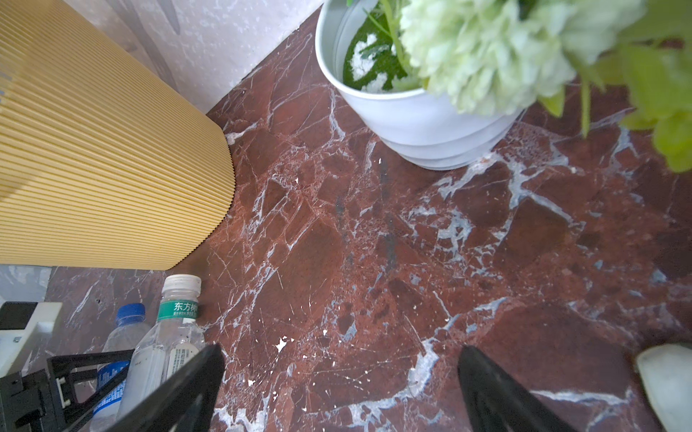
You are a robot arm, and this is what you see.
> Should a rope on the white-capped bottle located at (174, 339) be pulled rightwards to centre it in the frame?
yes
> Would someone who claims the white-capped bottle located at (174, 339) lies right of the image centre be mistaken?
yes
